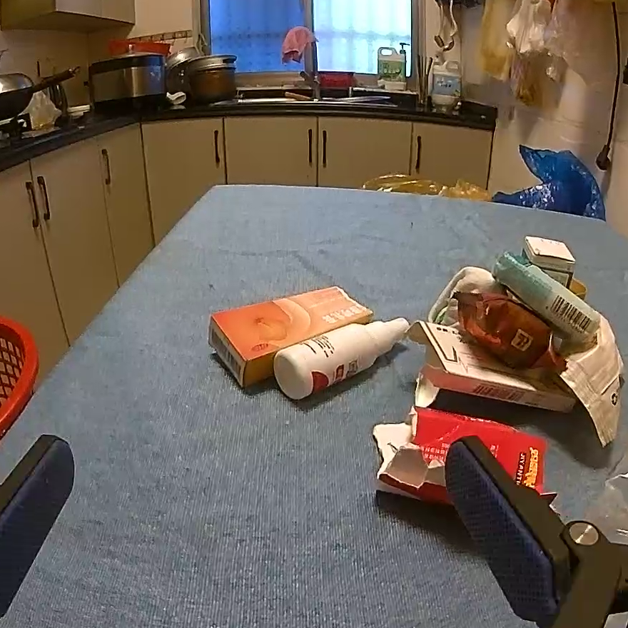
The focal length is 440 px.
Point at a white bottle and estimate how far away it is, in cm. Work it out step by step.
Pixel: (335, 358)
Edges: (333, 330), (352, 376)
Apparent span = sqrt((352 - 333)^2 + (376 - 330)^2) = 50 px
Physical span ≈ 3.0 cm
Distance from the camera = focal length * physical span / apparent span = 440 * 3.0 / 50 = 26.4 cm
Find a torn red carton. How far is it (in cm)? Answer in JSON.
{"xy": [506, 444], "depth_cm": 19.1}
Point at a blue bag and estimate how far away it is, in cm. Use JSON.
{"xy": [560, 187], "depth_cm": 78.9}
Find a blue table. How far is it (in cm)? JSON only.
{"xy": [235, 551], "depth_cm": 16.7}
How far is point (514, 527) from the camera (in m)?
0.070
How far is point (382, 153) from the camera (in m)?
1.581
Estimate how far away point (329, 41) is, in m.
1.989
